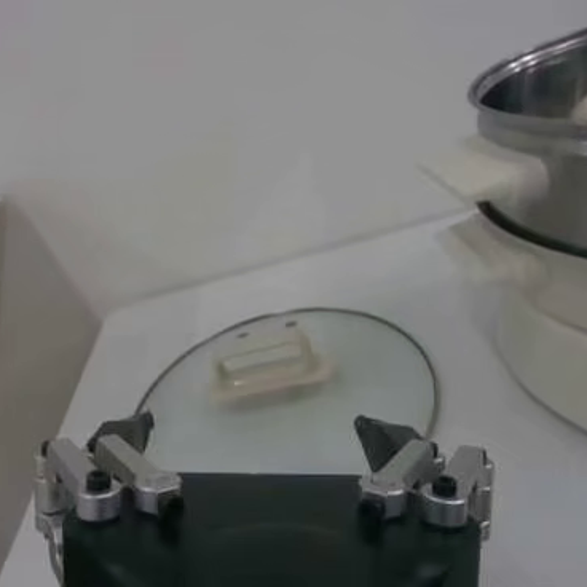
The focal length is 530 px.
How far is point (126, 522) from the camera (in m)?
0.143
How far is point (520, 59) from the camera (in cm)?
39.1
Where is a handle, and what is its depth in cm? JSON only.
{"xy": [484, 171], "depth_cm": 29.9}
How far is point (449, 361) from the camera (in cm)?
46.0
